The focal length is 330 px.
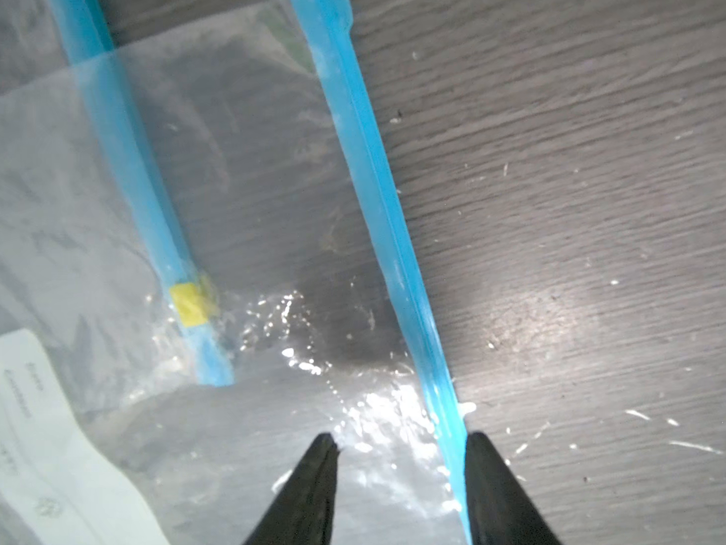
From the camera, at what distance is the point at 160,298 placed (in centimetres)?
11.5

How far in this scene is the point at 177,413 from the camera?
13.0 cm

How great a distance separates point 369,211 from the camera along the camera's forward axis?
0.333 ft

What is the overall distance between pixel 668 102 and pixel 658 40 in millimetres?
15

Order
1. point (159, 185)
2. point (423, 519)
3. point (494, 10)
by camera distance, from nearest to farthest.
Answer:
1. point (494, 10)
2. point (159, 185)
3. point (423, 519)

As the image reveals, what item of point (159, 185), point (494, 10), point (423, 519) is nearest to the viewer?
point (494, 10)

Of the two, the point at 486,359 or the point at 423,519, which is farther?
the point at 423,519

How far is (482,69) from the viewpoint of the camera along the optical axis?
88 millimetres

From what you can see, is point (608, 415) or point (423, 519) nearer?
point (608, 415)

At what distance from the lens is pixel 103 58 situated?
0.318ft

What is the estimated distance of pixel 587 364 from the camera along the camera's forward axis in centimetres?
10.7

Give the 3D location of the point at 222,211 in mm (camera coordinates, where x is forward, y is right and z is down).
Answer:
(106, -42, -18)

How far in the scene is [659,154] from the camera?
0.088 m

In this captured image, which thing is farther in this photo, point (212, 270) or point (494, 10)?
point (212, 270)

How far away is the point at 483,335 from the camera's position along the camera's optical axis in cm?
10.9

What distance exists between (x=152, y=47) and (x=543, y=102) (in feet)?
0.354

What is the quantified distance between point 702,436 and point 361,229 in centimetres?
14.0

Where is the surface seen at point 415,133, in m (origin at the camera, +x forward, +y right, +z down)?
(0.094, 0.016, -0.038)

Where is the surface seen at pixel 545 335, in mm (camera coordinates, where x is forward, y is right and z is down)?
(107, 61, 20)

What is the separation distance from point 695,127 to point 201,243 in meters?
0.149

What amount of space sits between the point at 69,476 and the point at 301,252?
0.128 m

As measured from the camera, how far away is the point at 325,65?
9.2cm

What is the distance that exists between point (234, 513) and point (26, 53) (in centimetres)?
15.7
